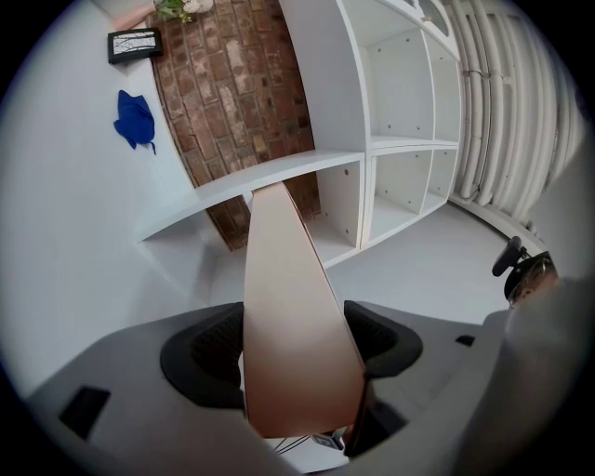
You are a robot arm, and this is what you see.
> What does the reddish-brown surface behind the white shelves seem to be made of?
It seems to be made of bricks.
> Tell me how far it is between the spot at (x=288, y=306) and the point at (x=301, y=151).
about 55.7 centimetres
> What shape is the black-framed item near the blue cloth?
Rectangular
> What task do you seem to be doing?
Handling a flat, pale item by a white shelf
